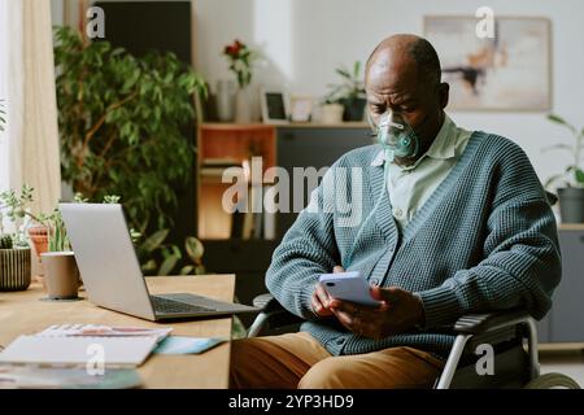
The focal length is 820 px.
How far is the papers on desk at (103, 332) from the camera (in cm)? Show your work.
Endpoints: (45, 328), (168, 335)
Real size ≈ 21.2 cm
Apparent size = sqrt((168 - 45)^2 + (335 - 328)^2) = 123 px
Depth = focal length * real size / apparent size = 820 * 21.2 / 123 = 141.3 cm
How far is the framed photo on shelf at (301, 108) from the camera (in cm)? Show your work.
Endpoints: (301, 95), (301, 122)
Real size ≈ 15.3 cm
Apparent size = 122 - 95 = 27 px
Depth = focal length * real size / apparent size = 820 * 15.3 / 27 = 464.7 cm
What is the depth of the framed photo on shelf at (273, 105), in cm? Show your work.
Endpoints: (275, 91), (275, 123)
Real size ≈ 18.4 cm
Apparent size = 123 - 91 = 32 px
Depth = focal length * real size / apparent size = 820 * 18.4 / 32 = 471.5 cm
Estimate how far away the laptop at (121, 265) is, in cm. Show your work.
Endpoints: (58, 205), (256, 310)
Real size ≈ 44.1 cm
Apparent size = sqrt((256 - 58)^2 + (310 - 205)^2) = 224 px
Depth = focal length * real size / apparent size = 820 * 44.1 / 224 = 161.4 cm
